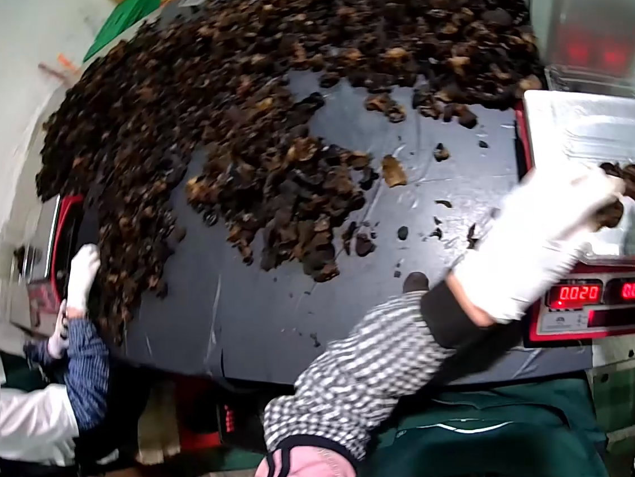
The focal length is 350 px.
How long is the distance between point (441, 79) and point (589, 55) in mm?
274

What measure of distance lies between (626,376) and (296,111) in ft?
3.972

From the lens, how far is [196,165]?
654 millimetres

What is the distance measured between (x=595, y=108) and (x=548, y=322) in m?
0.279

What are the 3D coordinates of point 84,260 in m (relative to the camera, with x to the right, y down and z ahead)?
(-0.544, 0.047, 0.661)

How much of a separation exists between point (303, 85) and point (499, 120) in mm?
362

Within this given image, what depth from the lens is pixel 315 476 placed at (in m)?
0.234

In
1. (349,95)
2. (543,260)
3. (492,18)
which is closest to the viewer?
(543,260)

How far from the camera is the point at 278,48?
63.4 cm

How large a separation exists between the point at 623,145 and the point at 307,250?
1.465ft

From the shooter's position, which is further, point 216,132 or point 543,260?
point 216,132

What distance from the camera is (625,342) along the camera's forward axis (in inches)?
11.80

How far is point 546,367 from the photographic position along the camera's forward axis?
0.349 metres

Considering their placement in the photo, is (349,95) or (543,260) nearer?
(543,260)

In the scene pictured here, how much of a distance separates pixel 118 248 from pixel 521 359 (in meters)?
0.733

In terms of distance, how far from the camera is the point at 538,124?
0.331m

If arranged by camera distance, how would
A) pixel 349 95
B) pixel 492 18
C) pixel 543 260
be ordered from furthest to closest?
pixel 349 95 → pixel 492 18 → pixel 543 260

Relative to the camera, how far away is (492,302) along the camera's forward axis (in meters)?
0.226

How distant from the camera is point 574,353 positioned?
0.333 m

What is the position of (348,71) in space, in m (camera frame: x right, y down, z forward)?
(0.043, -0.291, 0.552)

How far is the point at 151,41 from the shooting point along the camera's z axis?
811 mm

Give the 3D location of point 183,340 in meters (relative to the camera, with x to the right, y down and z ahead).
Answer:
(-0.244, 0.174, 0.561)
